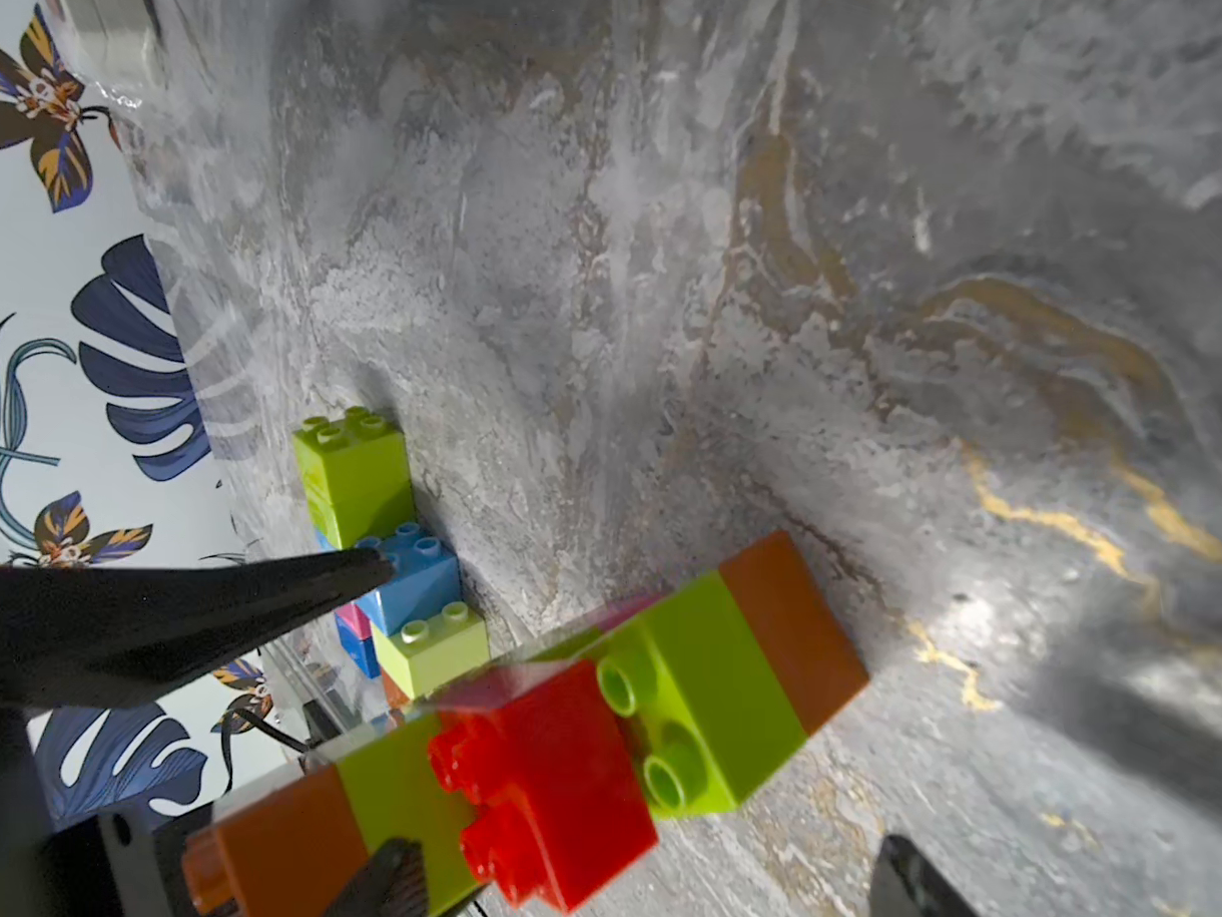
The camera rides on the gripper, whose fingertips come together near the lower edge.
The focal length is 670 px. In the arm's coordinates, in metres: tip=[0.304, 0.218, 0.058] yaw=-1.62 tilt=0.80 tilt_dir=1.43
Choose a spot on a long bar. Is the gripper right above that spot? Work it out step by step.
Long bar: pixel (696, 697)
Going straight down, the gripper lands at: (721, 818)
Error right in the picture ≈ -0.008 m
Error up in the picture ≈ 0.016 m
Picture right, in the arm's axes = (cos(yaw), sin(yaw)) = (cos(-1.62), sin(-1.62)) = (-0.049, -0.999)
Picture up, in the arm's axes = (-sin(yaw), cos(yaw)) = (0.999, -0.049)
Move = error right * picture right + error up * picture up = -0.008 * (-0.049, -0.999) + 0.016 * (0.999, -0.049) = (0.016, 0.007) m
New position = tip + move = (0.304, 0.218) + (0.016, 0.007) = (0.320, 0.225) m
Length of the move = sqrt(0.016^2 + 0.007^2) = 0.017 m
Lined up (within 0.02 m)? 0.017 < 0.02, so yes
